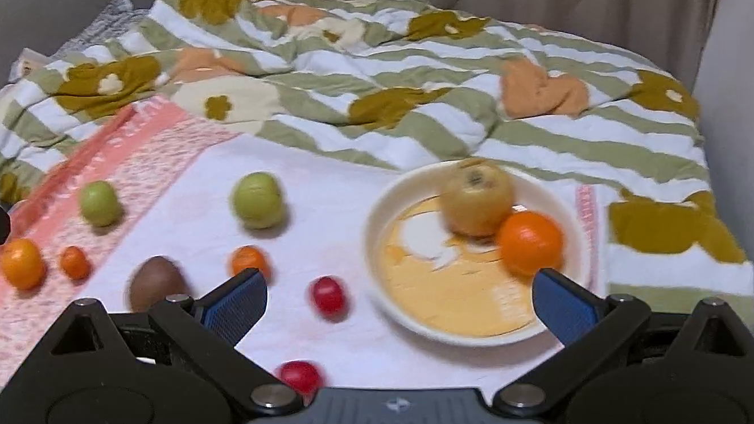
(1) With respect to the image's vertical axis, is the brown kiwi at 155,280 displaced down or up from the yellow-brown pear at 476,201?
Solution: down
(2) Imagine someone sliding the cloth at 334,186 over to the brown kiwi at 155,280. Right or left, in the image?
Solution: left
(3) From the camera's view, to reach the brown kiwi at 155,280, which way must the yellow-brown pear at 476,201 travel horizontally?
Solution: left
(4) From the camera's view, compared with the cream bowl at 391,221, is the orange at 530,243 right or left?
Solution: right
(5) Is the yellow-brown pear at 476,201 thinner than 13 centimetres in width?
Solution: yes
